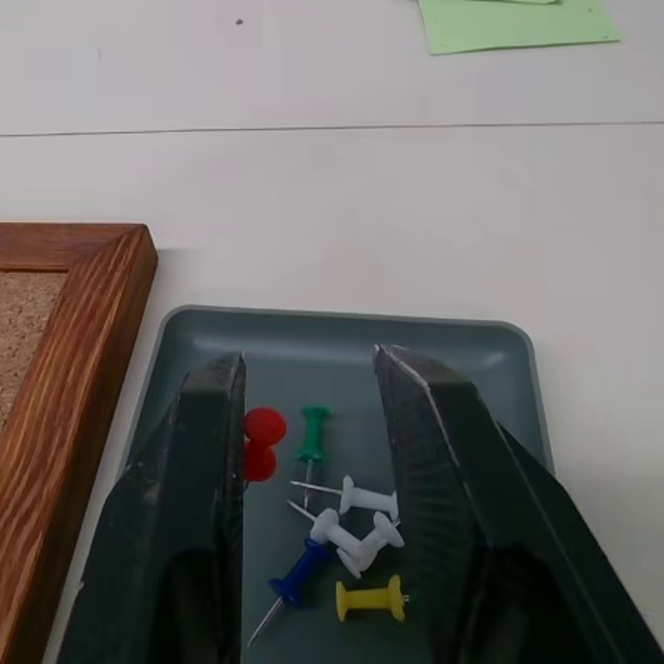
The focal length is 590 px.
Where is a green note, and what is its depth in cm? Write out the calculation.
Position in the image: (461, 25)
Opposite edges: (426, 26), (605, 13)
Size in the image = sqrt((605 - 426)**2 + (26 - 13)**2) = 179 px
Actual size ~ 8.2 cm
Distance from the camera = focal length * actual size / size in the image = 590 * 8.2 / 179 = 27.0 cm
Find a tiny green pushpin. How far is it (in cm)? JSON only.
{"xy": [310, 452], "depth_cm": 13.9}
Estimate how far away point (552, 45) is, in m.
0.254
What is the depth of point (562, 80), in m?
0.237
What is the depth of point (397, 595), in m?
0.118
